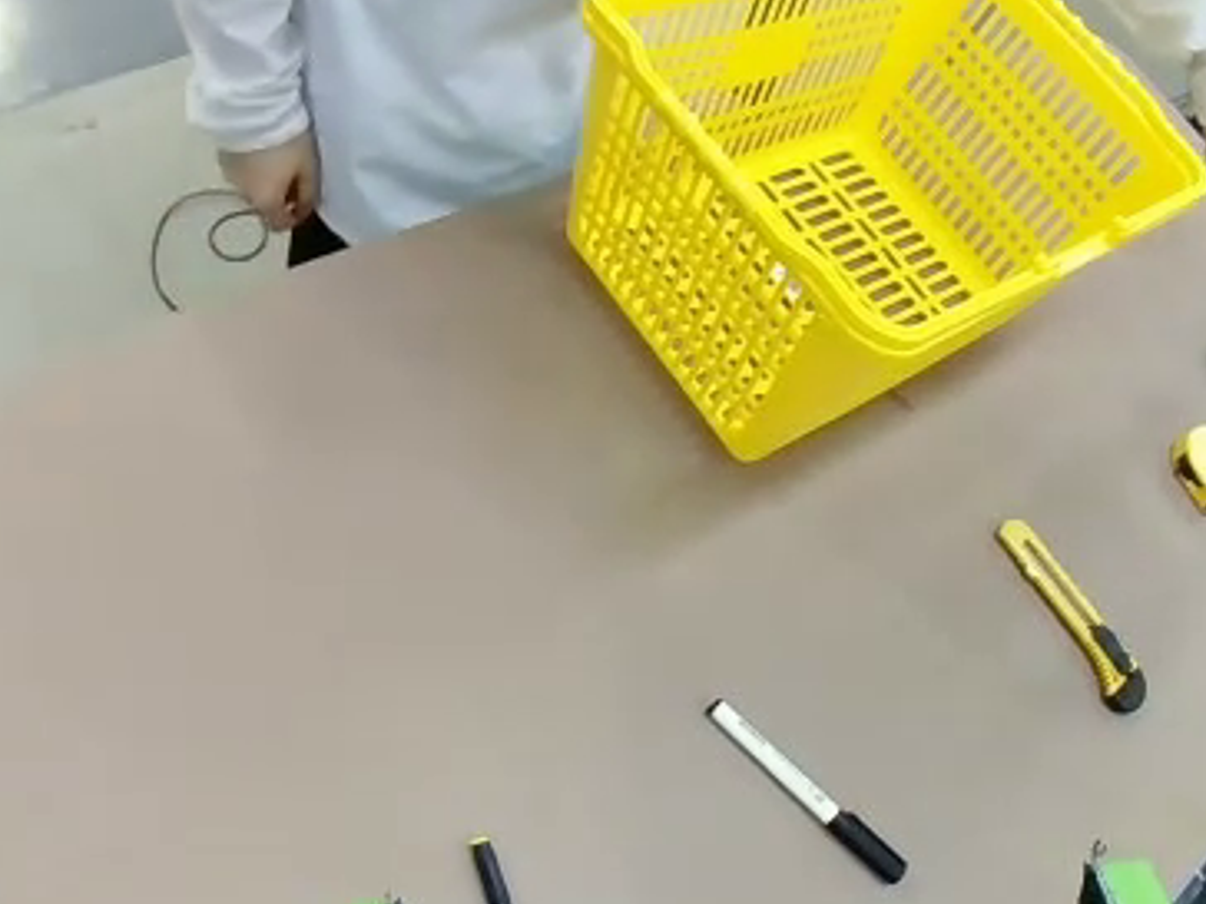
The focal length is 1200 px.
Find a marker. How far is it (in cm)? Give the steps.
Pixel: (849, 826)
Endpoints: (714, 702), (900, 877)
Size in pixels = sqrt((900 - 714)**2 + (877 - 702)**2) = 255 px
Physical size ~ 13.7 cm
Distance from the camera = focal length * physical size / size in pixels = 1200 * 13.7 / 255 = 64.5 cm
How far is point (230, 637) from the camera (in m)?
0.55
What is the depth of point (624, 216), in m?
0.64
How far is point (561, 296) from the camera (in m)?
0.71
